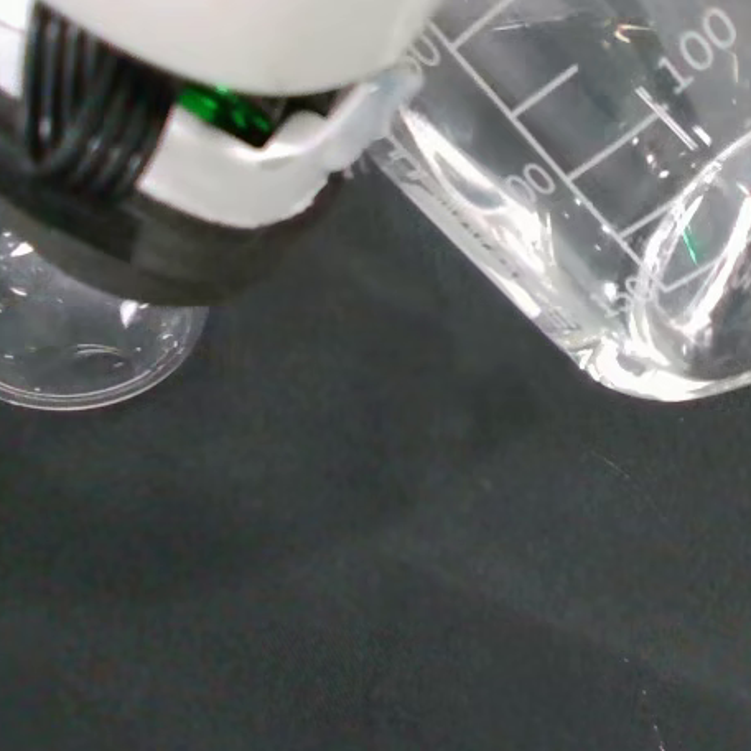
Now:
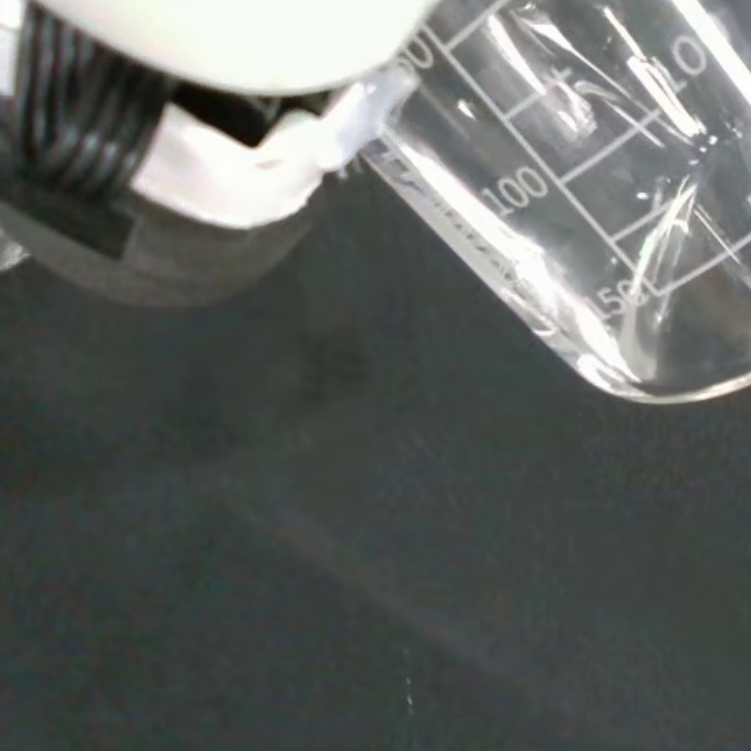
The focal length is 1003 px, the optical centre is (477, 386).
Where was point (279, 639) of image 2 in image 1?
[496, 698]
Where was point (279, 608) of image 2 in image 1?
[489, 665]
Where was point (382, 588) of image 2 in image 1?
[603, 629]
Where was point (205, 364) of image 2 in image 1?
[367, 431]
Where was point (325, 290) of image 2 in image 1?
[477, 335]
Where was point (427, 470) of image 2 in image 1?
[627, 495]
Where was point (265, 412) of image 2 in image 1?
[438, 466]
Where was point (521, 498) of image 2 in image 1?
[746, 508]
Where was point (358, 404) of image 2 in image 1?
[535, 440]
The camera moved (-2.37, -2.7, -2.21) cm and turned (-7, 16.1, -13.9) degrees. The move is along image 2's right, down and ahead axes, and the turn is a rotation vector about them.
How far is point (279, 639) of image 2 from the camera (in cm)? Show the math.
Same point in image 1: (496, 698)
Lens distortion: small
Corrected for the turn = (496, 698) rotated by (7, -16.1, 13.9) degrees = (151, 540)
Shift in x = 151 − 279 = -128 px
Pixels from centre = 151 − 477 = -326 px
Depth = (focal length × move right − pixels from centre × move ahead) / shift = (1003 × (-2.37) − (-326) × (-2.21)) / (-128) = (-2377.11 − 720.46) / (-128) = -3097.57 / (-128) = 24.2 cm
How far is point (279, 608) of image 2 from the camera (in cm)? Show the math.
Same point in image 1: (489, 665)
Lens distortion: small
Corrected for the turn = (489, 665) rotated by (7, -16.1, 13.9) degrees = (151, 507)
Shift in x = 151 − 279 = -128 px
Pixels from centre = 151 − 477 = -326 px
Depth = (focal length × move right − pixels from centre × move ahead) / shift = (1003 × (-2.37) − (-326) × (-2.21)) / (-128) = (-2377.11 − 720.46) / (-128) = -3097.57 / (-128) = 24.2 cm
